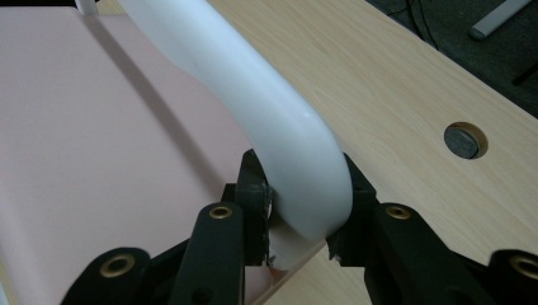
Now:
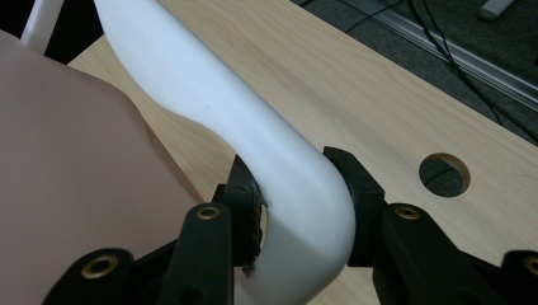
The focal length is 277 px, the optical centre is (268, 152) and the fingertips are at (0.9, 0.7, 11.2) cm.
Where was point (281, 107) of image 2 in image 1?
[318, 68]
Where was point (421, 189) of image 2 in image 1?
[445, 151]
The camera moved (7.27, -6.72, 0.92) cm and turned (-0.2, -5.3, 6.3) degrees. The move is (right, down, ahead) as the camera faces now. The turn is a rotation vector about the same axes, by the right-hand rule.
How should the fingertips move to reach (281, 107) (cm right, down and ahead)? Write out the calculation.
Match in image 1: (318, 68)
Lens distortion: small
Corrected for the turn = (318, 68) rotated by (0.2, 5.3, -6.3) degrees = (335, 59)
Disparity in x = 335 − 281 = 54 px
Pixels from centre = 335 − 268 = 67 px
Depth = (focal length × move right − pixels from centre × move ahead) ÷ disparity = (277 × 7.27 − 67 × 0.92) ÷ 54 = (2013.79 − 61.64) ÷ 54 = 1952.15 ÷ 54 = 36.2 cm
Right of the camera = (x − centre x) × depth ÷ focal length = (281 − 268) × 36.2 ÷ 277 = 1.7 cm
Down from the camera = (y − centre y) × depth ÷ focal length = (107 − 152) × 36.2 ÷ 277 = -5.9 cm
Offset = (right, down, depth) − fingertips = (1.7, -5.9, 36.2) − (0.9, 0.7, 11.2) = (0.8, -6.6, 25.0) cm
Between the fingers? no
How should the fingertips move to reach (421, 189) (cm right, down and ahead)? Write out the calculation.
Match in image 1: (445, 151)
Lens distortion: small
Corrected for the turn = (445, 151) rotated by (0.2, 5.3, -6.3) degrees = (482, 128)
Disparity in x = 482 − 421 = 61 px
Pixels from centre = 482 − 268 = 214 px
Depth = (focal length × move right − pixels from centre × move ahead) ÷ disparity = (277 × 7.27 − 214 × 0.92) ÷ 61 = (2013.79 − 196.88) ÷ 61 = 1816.91 ÷ 61 = 29.8 cm
Right of the camera ≈ 16.7 cm
Down from the camera ≈ 4.1 cm
Offset = (right, down, depth) − fingertips = (16.7, 4.1, 29.8) − (0.9, 0.7, 11.2) = (15.8, 3.4, 18.6) cm
Between the fingers? no
